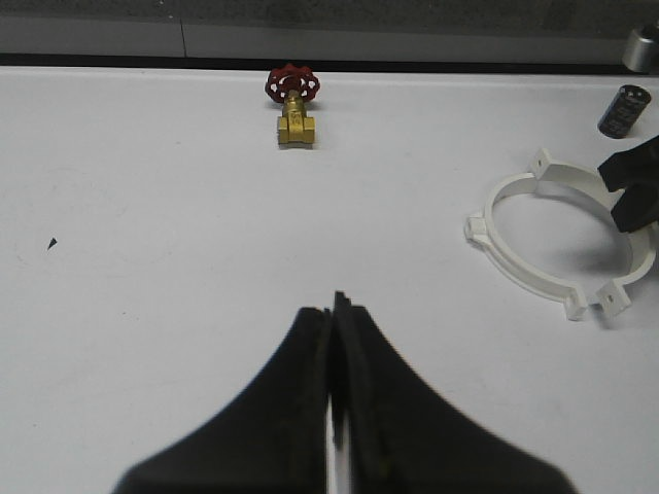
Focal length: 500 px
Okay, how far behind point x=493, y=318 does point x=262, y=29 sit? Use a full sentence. Measured from the camera, point x=262, y=29 sits behind point x=493, y=318 by 15.1 centimetres.
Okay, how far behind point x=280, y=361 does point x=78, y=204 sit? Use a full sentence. Measured from the camera, point x=78, y=204 sits behind point x=280, y=361 by 30.9 centimetres.
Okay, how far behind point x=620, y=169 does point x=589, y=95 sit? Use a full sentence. Measured from the camera, point x=589, y=95 sits behind point x=620, y=169 by 22.5 centimetres.
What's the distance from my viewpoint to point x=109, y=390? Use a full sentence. The estimated depth of point x=109, y=390 from the camera is 31.0 centimetres.
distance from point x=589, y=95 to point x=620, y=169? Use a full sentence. The estimated distance from point x=620, y=169 to point x=589, y=95 is 26.6 centimetres.
